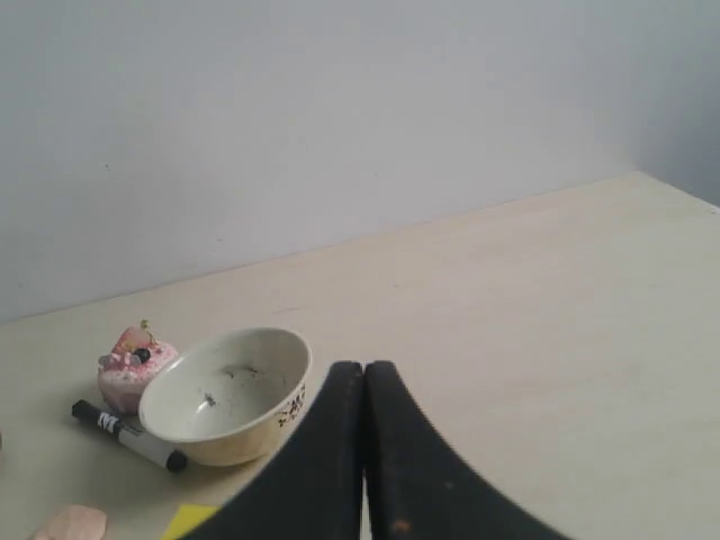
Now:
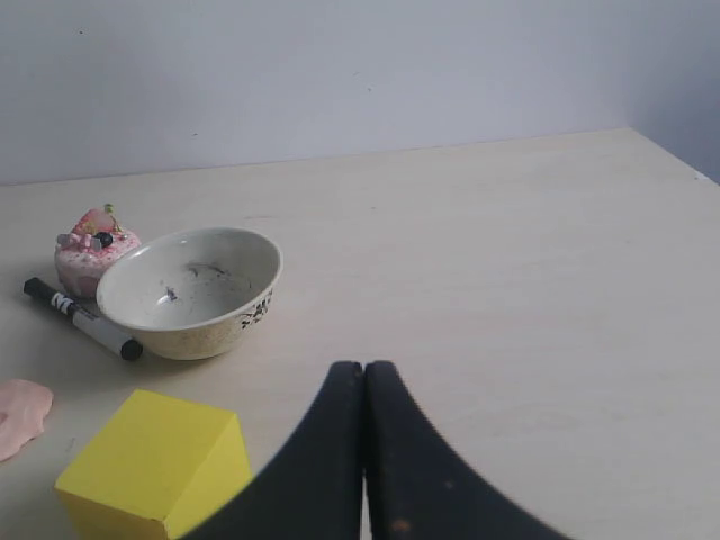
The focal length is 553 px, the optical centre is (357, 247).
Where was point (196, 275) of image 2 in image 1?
[232, 377]
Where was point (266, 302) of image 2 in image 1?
[300, 397]
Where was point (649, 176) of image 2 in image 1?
[663, 217]
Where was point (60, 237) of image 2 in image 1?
[101, 359]
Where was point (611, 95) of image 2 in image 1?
[611, 144]
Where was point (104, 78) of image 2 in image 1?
[131, 201]
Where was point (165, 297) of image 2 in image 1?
[204, 404]
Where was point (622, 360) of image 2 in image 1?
[665, 411]
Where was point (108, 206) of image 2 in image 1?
[144, 322]
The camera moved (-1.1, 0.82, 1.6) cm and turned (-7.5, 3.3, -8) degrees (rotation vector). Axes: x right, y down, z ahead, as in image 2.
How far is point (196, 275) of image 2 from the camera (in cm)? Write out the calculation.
Same point in image 1: (232, 377)
Lens distortion: small
Without the rotation = (232, 377) rotated by (7.5, -3.3, 8) degrees = (189, 283)
Parallax in y = 283 - 275 = 8 px, too small to triangulate
Estimated depth ≈ 45.5 cm
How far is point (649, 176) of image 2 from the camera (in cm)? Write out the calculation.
Same point in image 1: (663, 217)
Lens distortion: small
Without the rotation = (663, 217) rotated by (7.5, -3.3, 8) degrees = (632, 186)
Parallax in x = 632 - 649 = -17 px
Pixels from centre = 632 - 357 = 275 px
Depth = (focal length × move right - pixels from centre × move ahead) / parallax = (553 × (-1.1) - 275 × 1.6) / (-17) = (-608.3 - 440) / (-17) = -1048.3 / (-17) = 61.7 cm
